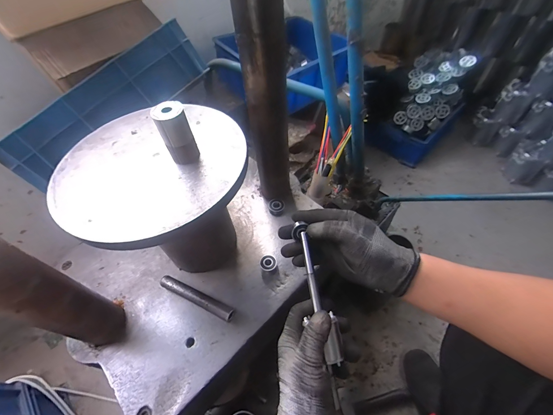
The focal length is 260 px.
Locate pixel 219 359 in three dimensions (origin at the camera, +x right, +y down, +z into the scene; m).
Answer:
(-0.085, 0.227, 0.393)

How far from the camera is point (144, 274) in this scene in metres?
0.483

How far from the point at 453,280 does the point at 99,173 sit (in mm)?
475

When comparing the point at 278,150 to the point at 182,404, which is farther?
the point at 278,150

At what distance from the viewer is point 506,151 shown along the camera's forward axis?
111.6 cm

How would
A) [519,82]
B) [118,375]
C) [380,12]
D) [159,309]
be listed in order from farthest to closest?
1. [380,12]
2. [519,82]
3. [159,309]
4. [118,375]

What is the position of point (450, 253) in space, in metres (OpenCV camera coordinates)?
(0.601, 0.159, 0.910)

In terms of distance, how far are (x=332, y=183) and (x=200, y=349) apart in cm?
47.8

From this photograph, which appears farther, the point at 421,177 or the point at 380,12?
the point at 380,12

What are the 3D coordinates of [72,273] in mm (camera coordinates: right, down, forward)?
(-380, 122, 490)

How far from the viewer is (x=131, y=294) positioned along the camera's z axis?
1.511ft

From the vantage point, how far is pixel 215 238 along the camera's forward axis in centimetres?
47.7

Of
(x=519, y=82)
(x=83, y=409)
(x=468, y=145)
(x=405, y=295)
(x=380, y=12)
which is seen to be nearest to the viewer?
(x=405, y=295)

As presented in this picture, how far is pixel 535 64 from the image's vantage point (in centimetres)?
94.5

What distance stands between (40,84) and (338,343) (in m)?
0.862

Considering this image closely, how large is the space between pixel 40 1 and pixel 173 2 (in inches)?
16.69

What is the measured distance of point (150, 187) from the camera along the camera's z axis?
341mm

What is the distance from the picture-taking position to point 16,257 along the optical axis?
0.274m

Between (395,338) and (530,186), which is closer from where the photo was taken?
(395,338)

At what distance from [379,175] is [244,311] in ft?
3.013

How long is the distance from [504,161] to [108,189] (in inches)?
56.56

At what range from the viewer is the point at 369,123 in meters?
1.118

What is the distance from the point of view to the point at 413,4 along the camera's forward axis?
112.6 cm
